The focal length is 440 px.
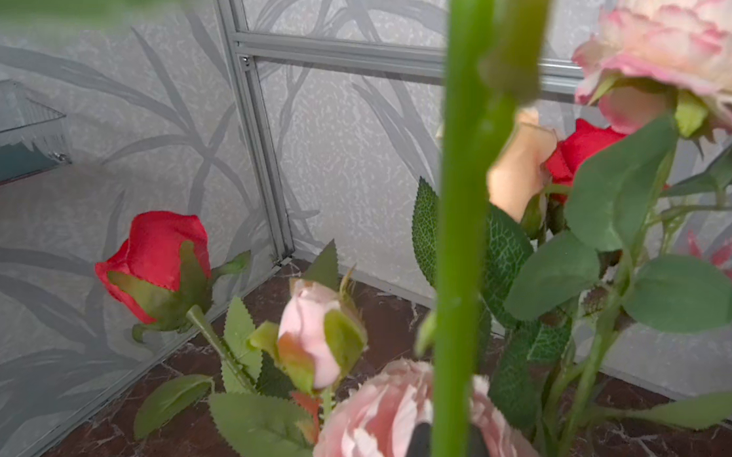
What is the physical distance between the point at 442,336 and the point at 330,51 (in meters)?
0.653

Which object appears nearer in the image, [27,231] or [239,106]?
[27,231]

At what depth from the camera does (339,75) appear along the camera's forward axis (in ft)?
2.284

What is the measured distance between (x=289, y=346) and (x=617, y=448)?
1.768 feet

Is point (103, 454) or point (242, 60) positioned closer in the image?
point (103, 454)

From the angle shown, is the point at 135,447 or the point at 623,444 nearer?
the point at 623,444

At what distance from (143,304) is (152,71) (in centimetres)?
55.9

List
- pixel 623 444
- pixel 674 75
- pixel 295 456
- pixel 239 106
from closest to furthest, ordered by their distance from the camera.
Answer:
1. pixel 674 75
2. pixel 295 456
3. pixel 623 444
4. pixel 239 106

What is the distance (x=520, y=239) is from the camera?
0.170 metres

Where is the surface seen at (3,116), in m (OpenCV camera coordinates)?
(-0.411, -0.127, 0.586)

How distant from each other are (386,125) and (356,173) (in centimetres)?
11.8

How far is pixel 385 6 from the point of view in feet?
1.938

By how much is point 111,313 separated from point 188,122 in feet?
0.984

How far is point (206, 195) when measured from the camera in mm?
834

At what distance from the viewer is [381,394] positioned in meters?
0.140

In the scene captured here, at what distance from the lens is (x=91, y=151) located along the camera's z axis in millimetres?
686

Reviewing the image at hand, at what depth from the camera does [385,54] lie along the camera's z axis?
1.965ft

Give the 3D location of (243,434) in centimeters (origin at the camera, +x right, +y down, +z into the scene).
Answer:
(-5.1, 8.4, 21.6)

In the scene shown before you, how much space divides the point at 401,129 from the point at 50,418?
0.636 metres

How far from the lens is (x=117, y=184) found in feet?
2.374

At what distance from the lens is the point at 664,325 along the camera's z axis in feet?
0.516

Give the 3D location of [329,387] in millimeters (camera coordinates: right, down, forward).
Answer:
(-9, 44, 141)

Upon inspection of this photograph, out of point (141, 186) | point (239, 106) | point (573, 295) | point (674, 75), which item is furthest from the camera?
point (239, 106)
